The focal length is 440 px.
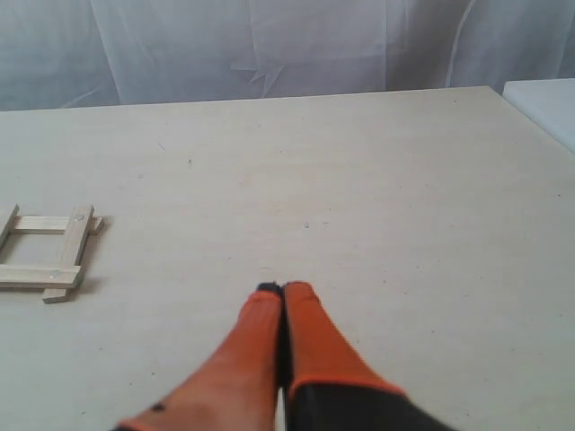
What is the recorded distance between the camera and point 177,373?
0.293 m

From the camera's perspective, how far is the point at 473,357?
29.7 cm

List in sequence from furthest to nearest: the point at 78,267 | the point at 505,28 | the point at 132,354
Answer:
the point at 505,28 > the point at 78,267 > the point at 132,354

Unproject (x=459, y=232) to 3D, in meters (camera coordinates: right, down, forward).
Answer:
(0.156, 0.032, 0.401)

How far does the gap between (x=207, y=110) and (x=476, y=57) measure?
0.457 metres

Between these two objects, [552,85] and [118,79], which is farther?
[118,79]

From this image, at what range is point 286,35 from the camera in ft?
2.356

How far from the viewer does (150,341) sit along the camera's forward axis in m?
0.315

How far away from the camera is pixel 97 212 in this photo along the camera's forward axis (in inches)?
17.45

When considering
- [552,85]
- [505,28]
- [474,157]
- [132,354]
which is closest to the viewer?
[132,354]

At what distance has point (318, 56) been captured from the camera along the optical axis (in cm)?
73.7

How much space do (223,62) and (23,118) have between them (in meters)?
0.310

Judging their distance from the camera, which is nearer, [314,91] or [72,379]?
[72,379]

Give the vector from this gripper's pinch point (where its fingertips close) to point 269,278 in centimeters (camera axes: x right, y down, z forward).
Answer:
(-1.3, 3.5, 24.0)

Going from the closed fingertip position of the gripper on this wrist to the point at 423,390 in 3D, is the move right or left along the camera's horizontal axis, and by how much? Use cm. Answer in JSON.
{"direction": "right", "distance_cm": 8.6}

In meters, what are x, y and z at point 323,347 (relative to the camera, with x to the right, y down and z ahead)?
(0.007, 0.028, 0.084)

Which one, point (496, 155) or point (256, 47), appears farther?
point (256, 47)

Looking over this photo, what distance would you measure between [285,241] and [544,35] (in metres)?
0.614

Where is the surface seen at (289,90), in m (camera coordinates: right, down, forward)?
(0.006, -0.187, 0.772)

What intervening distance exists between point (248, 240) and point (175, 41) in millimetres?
459

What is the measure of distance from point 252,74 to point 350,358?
720 millimetres

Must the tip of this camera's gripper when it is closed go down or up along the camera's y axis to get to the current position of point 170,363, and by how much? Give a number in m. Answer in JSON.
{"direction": "down", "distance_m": 0.080}

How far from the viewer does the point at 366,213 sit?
429 millimetres

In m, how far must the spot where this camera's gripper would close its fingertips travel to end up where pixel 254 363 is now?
0.043

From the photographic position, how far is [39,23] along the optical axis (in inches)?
27.68

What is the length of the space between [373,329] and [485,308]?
87 millimetres

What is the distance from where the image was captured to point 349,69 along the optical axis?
750 mm
